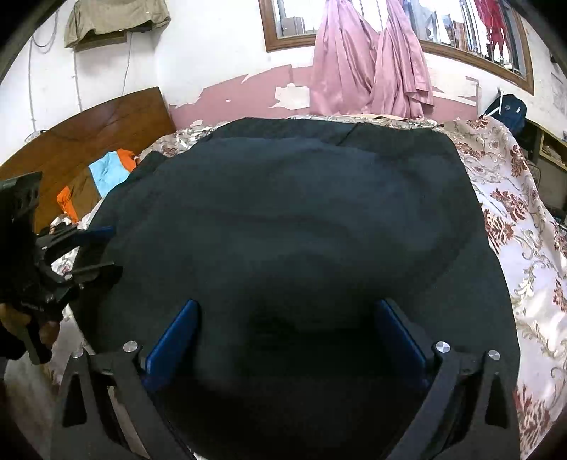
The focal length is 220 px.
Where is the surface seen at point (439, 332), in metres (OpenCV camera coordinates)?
(0.079, 0.048, 0.084)

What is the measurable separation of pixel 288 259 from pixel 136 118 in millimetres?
1567

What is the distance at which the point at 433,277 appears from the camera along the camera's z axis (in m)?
0.10

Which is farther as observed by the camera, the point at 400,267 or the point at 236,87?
the point at 236,87

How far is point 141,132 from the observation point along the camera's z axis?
43.12 inches

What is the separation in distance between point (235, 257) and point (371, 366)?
94 mm

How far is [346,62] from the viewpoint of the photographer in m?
0.81

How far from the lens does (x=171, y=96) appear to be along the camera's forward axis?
4.057 ft

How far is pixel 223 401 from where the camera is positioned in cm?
7.6

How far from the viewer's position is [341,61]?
81.6 cm

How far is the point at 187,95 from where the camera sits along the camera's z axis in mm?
1219

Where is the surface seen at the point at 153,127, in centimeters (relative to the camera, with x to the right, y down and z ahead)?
(-92.3, -79.2, 118.2)

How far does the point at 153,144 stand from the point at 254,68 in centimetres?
79.5

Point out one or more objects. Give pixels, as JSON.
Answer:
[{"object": "pale bedspread", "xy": [524, 226]}]

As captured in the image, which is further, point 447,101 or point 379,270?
point 447,101

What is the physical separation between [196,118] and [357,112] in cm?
112.4

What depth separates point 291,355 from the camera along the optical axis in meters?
0.09

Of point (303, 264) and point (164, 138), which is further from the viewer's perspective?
point (164, 138)
